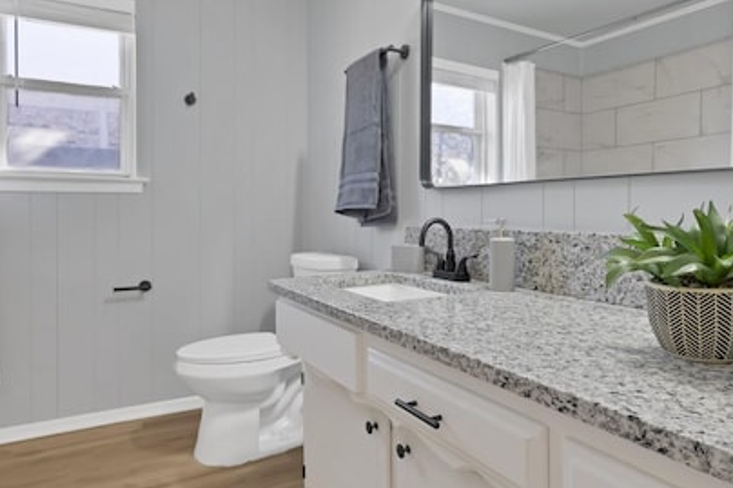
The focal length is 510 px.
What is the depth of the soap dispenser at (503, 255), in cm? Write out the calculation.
Endpoints: (502, 218), (500, 291)
Physical span ~ 20.2 cm
Span in pixels = sqrt((502 - 500)**2 + (291 - 218)**2) = 73 px
Depth = focal length * physical span / span in pixels = 510 * 20.2 / 73 = 141.1 cm
